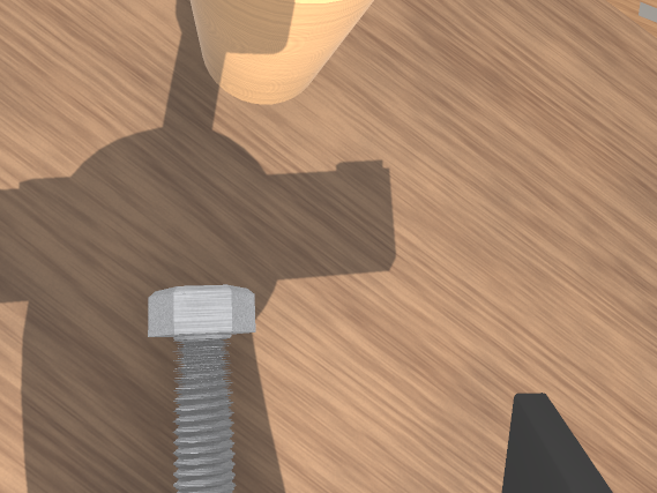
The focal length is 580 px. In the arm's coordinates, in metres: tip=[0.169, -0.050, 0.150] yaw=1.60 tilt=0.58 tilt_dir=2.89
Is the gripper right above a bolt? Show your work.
Bolt: pixel (202, 376)
Where the gripper would land: (211, 400)
Gap right in the image ≈ -0.003 m
Gap up in the image ≈ 0.008 m
Image right, in the arm's axes = (cos(yaw), sin(yaw)) = (cos(1.60), sin(1.60)) = (-0.029, 1.000)
Image up, in the arm's axes = (-sin(yaw), cos(yaw)) = (-1.000, -0.029)
Move = gap right × image right + gap up × image up = -0.003 × (-0.029, 1.000) + 0.008 × (-1.000, -0.029) = (-0.008, -0.003) m
New position = tip + move = (0.169, -0.050) + (-0.008, -0.003) = (0.161, -0.053) m
Distance to move = √((-0.008)² + (-0.003)²) = 0.009 m
Lined up (within 0.02 m)? 0.009 < 0.02, so yes
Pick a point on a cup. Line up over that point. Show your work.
Cup: pixel (274, 24)
Where the gripper would land: (211, 400)
Gap right in the image ≈ 0.014 m
Gap up in the image ≈ 0.105 m
Image right, in the arm's axes = (cos(yaw), sin(yaw)) = (cos(1.60), sin(1.60)) = (-0.029, 1.000)
Image up, in the arm's axes = (-sin(yaw), cos(yaw)) = (-1.000, -0.029)
Move = gap right × image right + gap up × image up = 0.014 × (-0.029, 1.000) + 0.105 × (-1.000, -0.029) = (-0.105, 0.011) m
New position = tip + move = (0.169, -0.050) + (-0.105, 0.011) = (0.064, -0.039) m
Distance to move = √((-0.105)² + 0.011²) = 0.106 m
Lined up already (within 0.02 m)? 0.106 ≥ 0.02, so no
